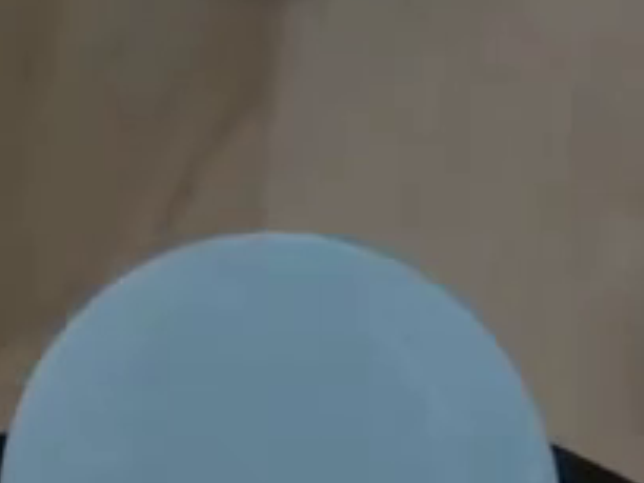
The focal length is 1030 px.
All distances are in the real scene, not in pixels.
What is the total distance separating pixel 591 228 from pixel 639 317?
0.021m

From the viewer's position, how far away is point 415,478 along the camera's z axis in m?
0.087

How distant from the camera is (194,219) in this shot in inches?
7.70

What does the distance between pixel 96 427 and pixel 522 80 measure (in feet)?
0.513

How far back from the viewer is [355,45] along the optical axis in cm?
21.1

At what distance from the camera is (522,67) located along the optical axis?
222 millimetres

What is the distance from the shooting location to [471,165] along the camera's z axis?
216 millimetres

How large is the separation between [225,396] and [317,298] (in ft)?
0.041

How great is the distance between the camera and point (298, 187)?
0.666ft

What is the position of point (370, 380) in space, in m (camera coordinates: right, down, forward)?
(0.004, 0.012, 0.090)

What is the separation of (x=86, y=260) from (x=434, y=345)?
110mm

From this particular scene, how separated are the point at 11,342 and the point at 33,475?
103mm

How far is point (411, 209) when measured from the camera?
21.0cm

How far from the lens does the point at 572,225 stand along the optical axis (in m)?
0.221

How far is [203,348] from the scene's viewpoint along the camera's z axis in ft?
0.293

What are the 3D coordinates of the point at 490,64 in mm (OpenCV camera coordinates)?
(33, -36, 220)

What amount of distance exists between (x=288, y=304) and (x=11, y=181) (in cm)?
11.0

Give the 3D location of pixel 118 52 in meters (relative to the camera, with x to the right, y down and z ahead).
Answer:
(-0.040, -0.036, 0.195)
